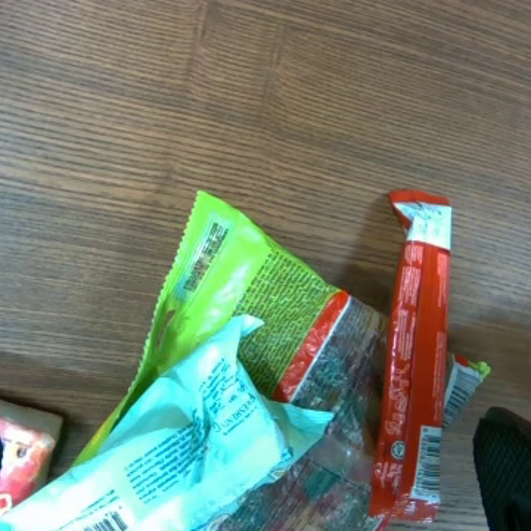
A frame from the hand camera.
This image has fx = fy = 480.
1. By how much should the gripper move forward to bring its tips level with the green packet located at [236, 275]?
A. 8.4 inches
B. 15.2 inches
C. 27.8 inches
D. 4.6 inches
D.
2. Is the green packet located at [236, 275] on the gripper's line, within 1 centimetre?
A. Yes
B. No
B.
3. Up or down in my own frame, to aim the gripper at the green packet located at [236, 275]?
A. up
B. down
B.
